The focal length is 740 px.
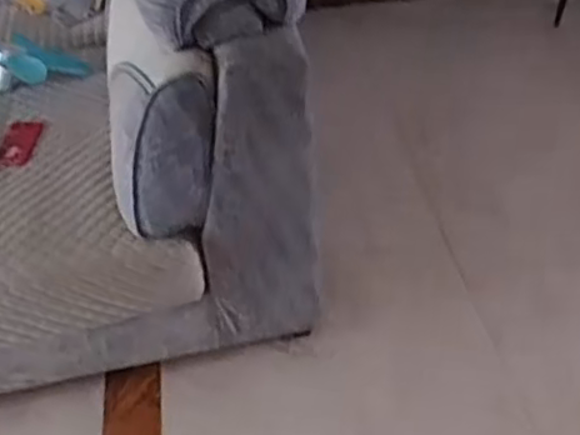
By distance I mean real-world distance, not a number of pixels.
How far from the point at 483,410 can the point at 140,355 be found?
2.775 ft

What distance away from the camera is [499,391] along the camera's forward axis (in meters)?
1.885

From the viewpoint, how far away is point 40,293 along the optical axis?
1.428 meters

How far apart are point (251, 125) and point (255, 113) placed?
27 millimetres

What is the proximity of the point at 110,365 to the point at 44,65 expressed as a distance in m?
0.739

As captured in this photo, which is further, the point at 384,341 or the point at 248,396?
the point at 384,341

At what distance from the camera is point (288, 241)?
1.574 meters

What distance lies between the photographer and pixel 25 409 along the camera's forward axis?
5.346 feet

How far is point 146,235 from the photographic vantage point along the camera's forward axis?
57.12 inches

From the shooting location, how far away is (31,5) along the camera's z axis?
6.961 ft

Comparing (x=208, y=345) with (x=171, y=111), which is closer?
(x=171, y=111)

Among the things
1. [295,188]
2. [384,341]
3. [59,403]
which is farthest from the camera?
[384,341]

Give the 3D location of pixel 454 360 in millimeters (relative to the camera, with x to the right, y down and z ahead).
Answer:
(422, 368, 1886)

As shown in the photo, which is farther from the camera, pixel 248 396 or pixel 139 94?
pixel 248 396

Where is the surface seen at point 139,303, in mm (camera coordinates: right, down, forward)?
(-304, 173, 1509)

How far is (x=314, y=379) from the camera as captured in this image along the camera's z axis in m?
1.724

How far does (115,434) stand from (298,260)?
21.77 inches

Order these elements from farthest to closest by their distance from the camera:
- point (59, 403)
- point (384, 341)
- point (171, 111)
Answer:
point (384, 341) → point (59, 403) → point (171, 111)

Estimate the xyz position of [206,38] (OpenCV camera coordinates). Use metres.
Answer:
(-0.143, -0.310, 1.284)

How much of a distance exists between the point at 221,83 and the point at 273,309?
23.27 inches

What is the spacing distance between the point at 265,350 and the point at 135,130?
0.665 metres

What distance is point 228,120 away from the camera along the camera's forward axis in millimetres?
1309

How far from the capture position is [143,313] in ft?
4.979
